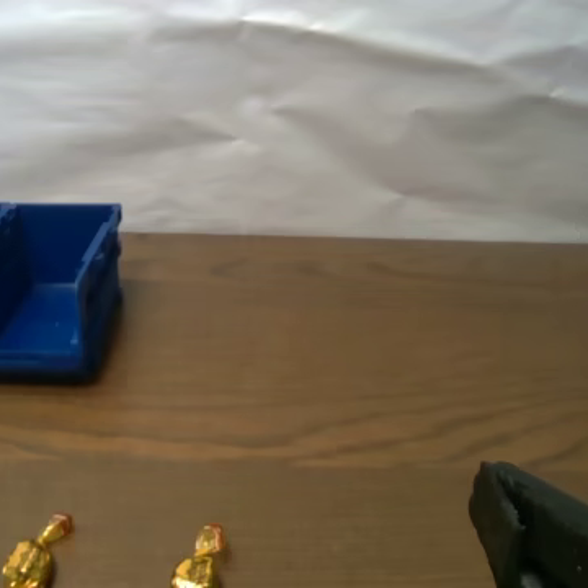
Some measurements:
To push the gold foil-wrapped candy located at (30, 562) off the farther of the photo's left and right edges, which side of it do I poke, left or right?
(a) left (b) right
Answer: a
If the photo were flipped horizontally, which side would the gold foil-wrapped candy located at (30, 562) be on, left or right?
(a) left (b) right
Answer: b
